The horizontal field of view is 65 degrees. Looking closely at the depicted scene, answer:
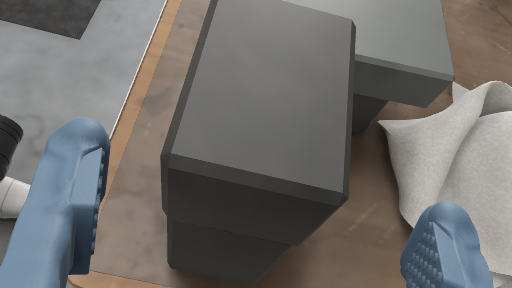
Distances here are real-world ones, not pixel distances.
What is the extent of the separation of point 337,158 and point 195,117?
0.06 metres

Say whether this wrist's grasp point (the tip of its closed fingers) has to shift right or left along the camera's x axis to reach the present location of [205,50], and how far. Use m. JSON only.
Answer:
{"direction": "left", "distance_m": 0.025}

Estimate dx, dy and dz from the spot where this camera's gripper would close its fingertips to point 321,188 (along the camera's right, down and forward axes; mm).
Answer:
(22, -1, 18)

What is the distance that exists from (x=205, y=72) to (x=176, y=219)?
7.5 centimetres

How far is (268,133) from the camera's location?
0.16 m

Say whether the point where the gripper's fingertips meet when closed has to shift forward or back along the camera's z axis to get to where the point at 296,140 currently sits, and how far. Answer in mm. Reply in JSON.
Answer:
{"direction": "forward", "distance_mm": 26}

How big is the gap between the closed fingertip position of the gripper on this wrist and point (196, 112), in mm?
46

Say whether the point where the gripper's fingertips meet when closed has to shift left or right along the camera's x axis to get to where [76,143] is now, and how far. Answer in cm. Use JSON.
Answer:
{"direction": "left", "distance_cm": 5.2}

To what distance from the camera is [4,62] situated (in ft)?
4.50

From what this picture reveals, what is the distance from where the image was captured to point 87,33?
1498 mm

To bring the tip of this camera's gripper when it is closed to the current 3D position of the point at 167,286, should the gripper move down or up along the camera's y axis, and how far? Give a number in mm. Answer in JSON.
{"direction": "down", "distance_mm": 88}

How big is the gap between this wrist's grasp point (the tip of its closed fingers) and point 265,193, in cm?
2.1

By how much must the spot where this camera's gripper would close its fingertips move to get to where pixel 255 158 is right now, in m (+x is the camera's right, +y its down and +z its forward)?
(-0.003, -0.012, 0.019)

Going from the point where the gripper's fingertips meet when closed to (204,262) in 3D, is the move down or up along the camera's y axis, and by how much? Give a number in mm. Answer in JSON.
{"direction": "down", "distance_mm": 62}

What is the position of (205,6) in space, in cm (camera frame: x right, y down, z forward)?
(-5.6, -15.2, 44.7)

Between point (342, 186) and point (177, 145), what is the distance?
64mm

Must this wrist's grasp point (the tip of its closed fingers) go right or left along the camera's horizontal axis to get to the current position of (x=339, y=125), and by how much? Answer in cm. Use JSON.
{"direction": "right", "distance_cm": 3.2}

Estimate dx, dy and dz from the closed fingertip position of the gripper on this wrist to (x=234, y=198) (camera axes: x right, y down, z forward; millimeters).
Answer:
(-12, 5, 29)

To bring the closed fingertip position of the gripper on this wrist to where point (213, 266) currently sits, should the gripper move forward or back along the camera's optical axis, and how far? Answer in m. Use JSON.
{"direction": "forward", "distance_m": 0.140}

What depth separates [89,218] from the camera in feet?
0.31
